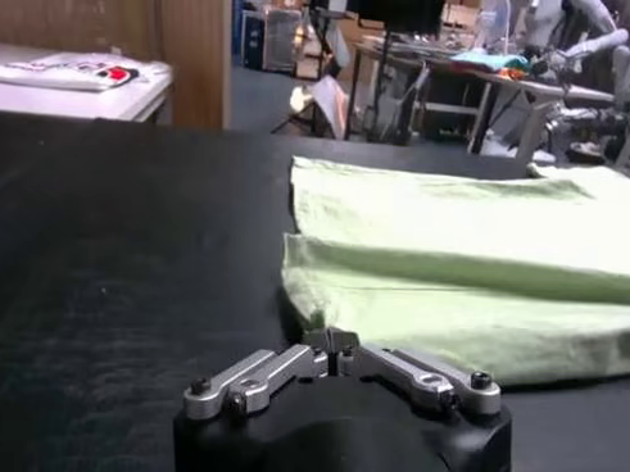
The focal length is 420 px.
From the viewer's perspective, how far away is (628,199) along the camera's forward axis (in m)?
0.52

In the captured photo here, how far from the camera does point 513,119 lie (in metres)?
3.42

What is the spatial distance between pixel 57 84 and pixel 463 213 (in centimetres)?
67.4

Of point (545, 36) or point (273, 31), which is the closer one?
point (545, 36)

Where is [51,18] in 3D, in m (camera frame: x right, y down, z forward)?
(-0.724, -0.597, 1.143)

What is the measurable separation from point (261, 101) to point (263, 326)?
4.48 metres

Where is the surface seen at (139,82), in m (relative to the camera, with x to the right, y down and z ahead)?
(-0.340, -0.296, 0.807)

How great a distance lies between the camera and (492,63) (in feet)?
5.82

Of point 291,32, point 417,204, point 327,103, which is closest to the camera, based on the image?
point 417,204

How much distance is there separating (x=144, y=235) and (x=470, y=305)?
0.794ft

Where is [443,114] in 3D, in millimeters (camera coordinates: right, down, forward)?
(1218, -1150, 4009)

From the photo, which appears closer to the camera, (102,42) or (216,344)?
(216,344)

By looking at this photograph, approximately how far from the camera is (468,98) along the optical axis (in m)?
3.93

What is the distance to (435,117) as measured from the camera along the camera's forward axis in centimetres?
401.1

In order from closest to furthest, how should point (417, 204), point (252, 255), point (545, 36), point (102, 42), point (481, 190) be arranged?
point (252, 255), point (417, 204), point (481, 190), point (102, 42), point (545, 36)

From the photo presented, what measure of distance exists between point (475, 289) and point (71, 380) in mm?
253

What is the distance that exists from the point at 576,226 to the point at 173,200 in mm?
399

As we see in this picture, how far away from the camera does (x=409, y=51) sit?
8.291 ft

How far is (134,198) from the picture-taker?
0.38 metres

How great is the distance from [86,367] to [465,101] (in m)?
4.25

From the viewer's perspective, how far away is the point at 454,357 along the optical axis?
25.3 centimetres

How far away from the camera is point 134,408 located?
0.19 meters

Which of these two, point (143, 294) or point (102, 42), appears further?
point (102, 42)
